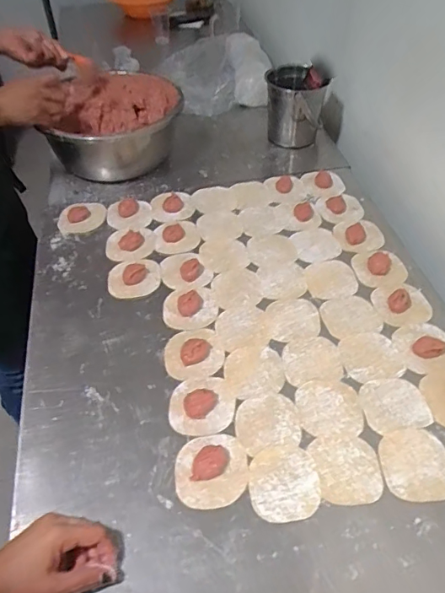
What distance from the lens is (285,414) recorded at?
1.936 feet

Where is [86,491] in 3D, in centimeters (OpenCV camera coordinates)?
(-14.9, 21.3, 53.9)

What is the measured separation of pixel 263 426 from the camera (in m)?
0.582

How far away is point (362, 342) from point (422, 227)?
34.4cm

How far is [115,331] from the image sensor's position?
677 mm

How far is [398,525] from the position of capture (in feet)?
1.649

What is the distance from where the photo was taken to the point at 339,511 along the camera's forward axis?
0.514 meters

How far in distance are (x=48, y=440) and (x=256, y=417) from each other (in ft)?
0.811

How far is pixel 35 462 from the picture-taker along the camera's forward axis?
558mm

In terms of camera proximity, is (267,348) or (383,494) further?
(267,348)

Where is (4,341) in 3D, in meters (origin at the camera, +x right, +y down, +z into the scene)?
(-0.456, 0.092, 1.015)

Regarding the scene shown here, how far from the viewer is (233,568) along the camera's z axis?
48.4cm

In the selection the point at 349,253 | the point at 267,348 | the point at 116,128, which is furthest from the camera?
the point at 116,128

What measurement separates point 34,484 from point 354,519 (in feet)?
1.147

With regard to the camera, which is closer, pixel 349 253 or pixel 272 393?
pixel 272 393

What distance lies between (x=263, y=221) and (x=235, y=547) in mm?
508

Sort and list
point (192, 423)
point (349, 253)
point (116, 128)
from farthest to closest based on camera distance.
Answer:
point (116, 128) → point (349, 253) → point (192, 423)

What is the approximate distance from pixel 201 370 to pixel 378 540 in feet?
0.907

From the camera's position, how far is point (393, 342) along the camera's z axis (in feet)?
2.153

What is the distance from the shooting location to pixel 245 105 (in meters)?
1.062

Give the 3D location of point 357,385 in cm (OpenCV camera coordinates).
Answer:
(17.4, 11.3, 61.6)

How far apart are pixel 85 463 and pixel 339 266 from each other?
46.2cm
